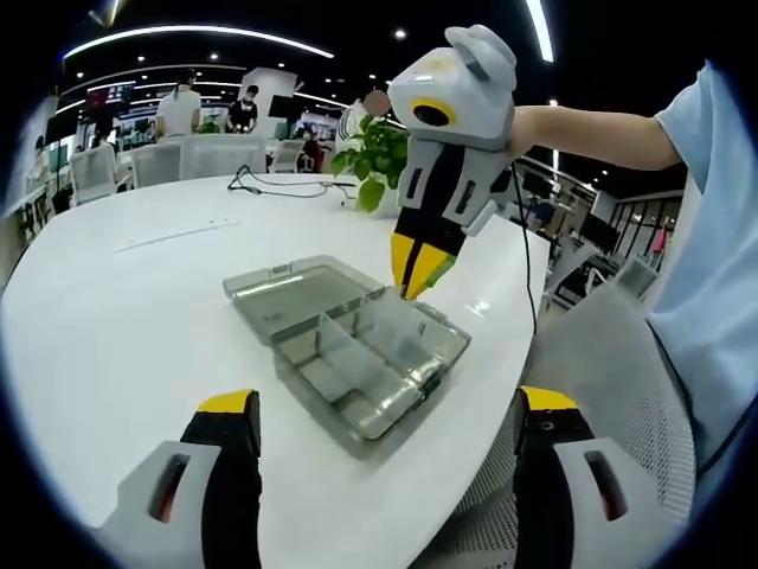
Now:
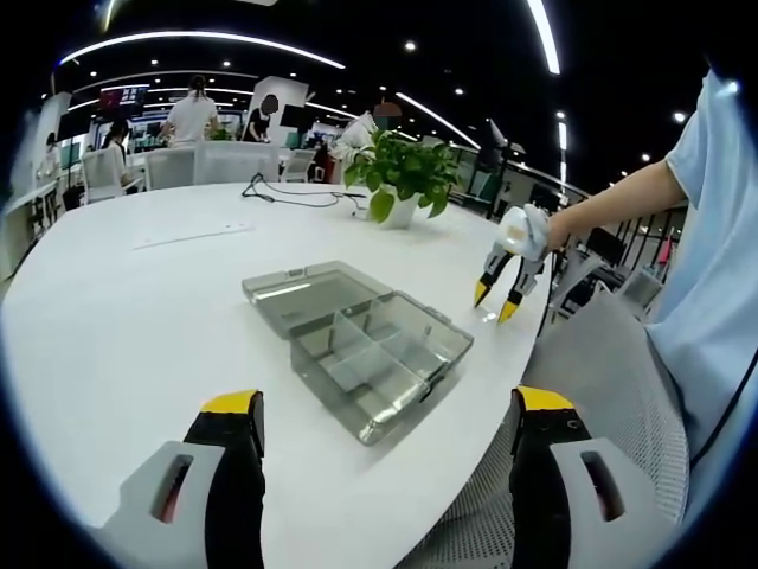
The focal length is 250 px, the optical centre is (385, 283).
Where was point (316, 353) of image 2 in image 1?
[299, 360]
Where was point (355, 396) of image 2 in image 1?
[342, 406]
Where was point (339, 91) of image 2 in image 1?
[328, 81]
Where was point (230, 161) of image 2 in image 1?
[218, 154]
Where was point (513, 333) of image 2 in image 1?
[511, 329]
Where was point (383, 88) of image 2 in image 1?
[372, 76]
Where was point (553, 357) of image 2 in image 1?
[553, 352]
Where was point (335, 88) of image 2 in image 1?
[324, 77]
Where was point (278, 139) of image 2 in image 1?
[267, 130]
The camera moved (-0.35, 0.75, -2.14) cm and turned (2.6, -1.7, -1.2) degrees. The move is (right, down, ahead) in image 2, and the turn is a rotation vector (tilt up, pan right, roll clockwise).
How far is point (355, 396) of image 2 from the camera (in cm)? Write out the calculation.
In image 1: (342, 406)
Lens distortion: too large to triangulate
Estimated depth ≈ 21.1 cm
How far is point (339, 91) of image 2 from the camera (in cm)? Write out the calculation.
In image 1: (328, 81)
Lens distortion: too large to triangulate
Estimated depth ≈ 427.1 cm
